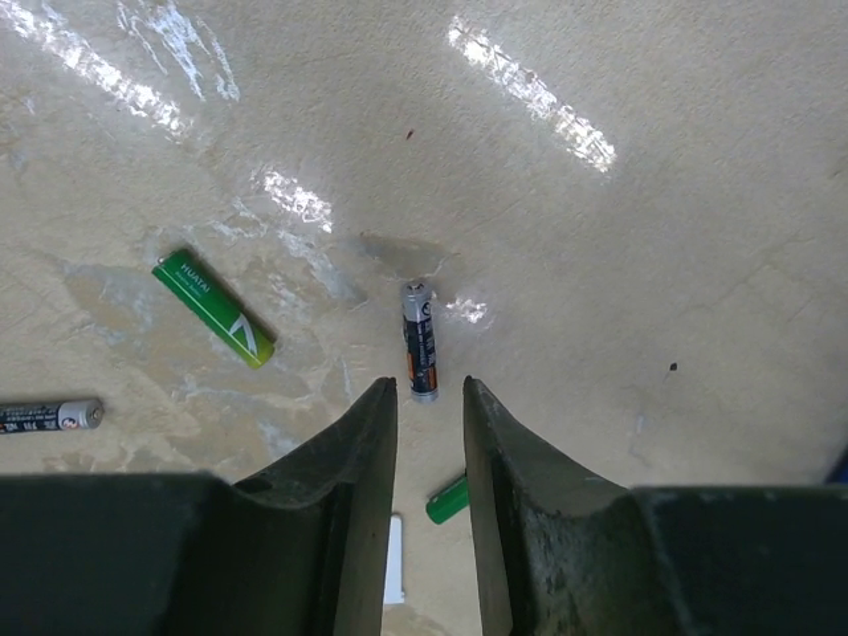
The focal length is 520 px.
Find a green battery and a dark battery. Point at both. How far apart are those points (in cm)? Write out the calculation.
Green battery: at (183, 274), depth ~ 15.0 cm
Dark battery: at (419, 337), depth ~ 16.6 cm
Difference in the image plane ~ 7.0 cm
Depth difference = 16.6 - 15.0 = 1.6 cm
Total distance = sqrt(difference in the image plane**2 + depth difference**2) = sqrt(7.0**2 + 1.6**2) = 7.2 cm
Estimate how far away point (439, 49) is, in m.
0.133
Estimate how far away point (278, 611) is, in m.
0.043
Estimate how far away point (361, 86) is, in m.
0.136
